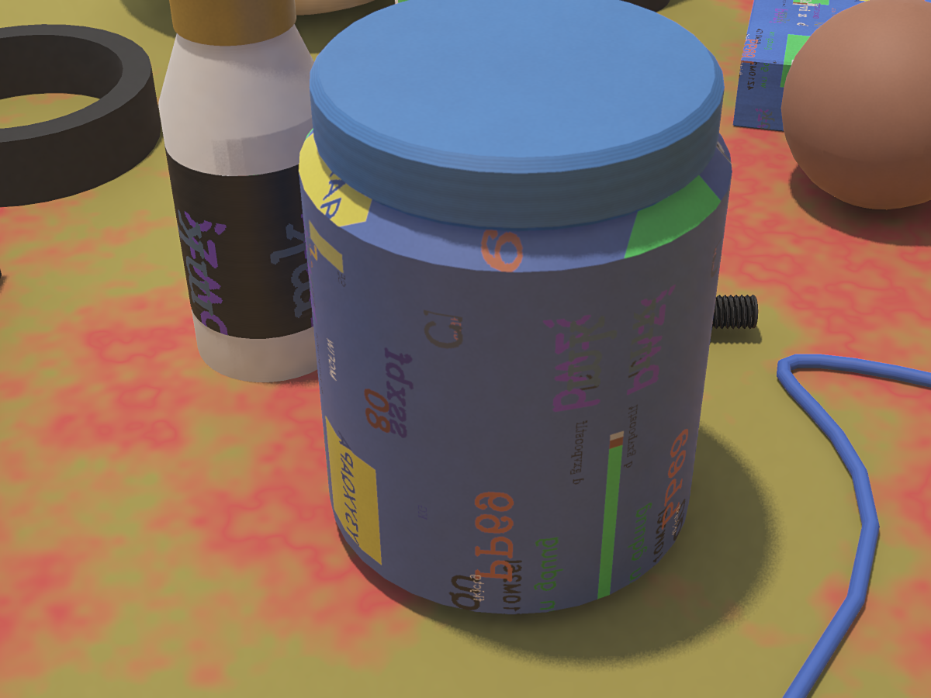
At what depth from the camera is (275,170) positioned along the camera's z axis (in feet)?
1.069

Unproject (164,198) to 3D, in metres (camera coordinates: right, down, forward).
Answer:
(-0.102, -0.051, 0.444)

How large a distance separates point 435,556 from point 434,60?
0.341 ft

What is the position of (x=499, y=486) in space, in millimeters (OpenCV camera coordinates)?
(7, 28, 265)

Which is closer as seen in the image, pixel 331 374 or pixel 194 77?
pixel 331 374

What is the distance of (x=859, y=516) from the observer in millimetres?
320

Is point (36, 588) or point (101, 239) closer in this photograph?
point (36, 588)

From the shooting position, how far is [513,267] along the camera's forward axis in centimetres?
23.4

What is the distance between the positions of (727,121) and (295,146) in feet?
0.704

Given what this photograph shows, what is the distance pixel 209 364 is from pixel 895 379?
19.0 centimetres

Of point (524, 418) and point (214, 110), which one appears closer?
point (524, 418)

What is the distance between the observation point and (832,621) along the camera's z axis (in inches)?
11.37

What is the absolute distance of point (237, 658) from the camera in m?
0.286

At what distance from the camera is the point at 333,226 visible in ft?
0.816

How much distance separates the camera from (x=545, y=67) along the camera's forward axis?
0.255 m

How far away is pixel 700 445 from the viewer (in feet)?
1.119

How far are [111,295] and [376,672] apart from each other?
16.8 centimetres
